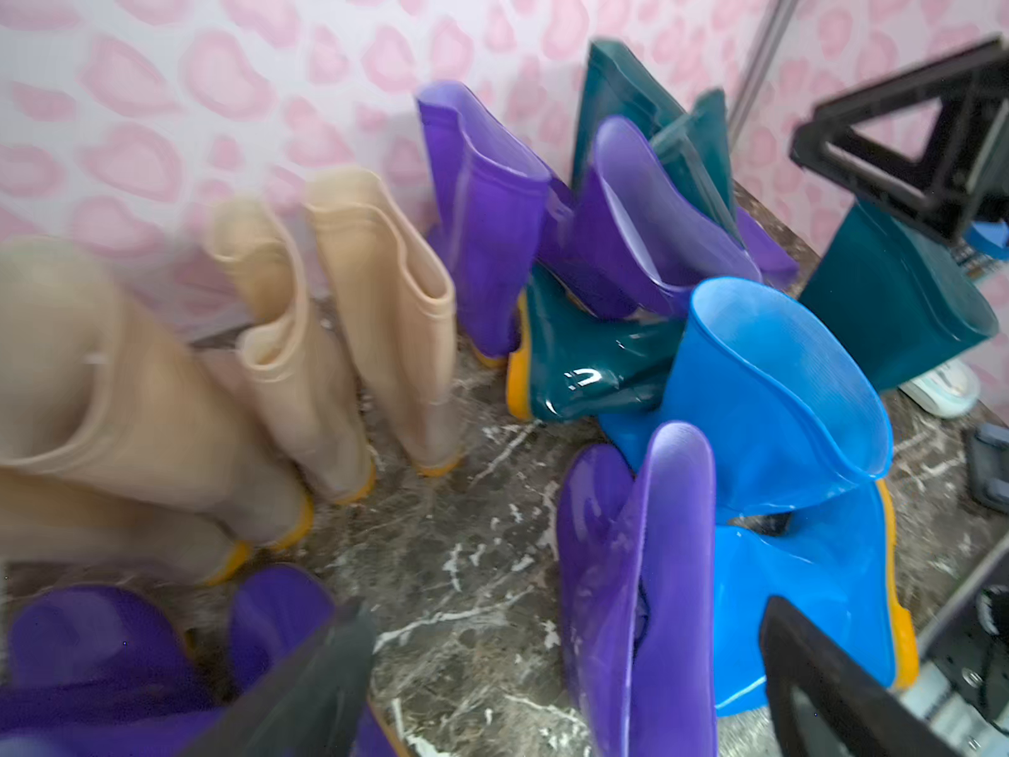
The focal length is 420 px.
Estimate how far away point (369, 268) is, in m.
0.329
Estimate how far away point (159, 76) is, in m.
0.383
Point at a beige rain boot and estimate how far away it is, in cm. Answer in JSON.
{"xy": [92, 527], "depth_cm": 25.3}
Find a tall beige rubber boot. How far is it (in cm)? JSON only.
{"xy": [348, 190], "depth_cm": 31.5}
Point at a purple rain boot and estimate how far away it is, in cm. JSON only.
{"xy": [491, 177], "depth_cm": 34.0}
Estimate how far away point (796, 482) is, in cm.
27.9
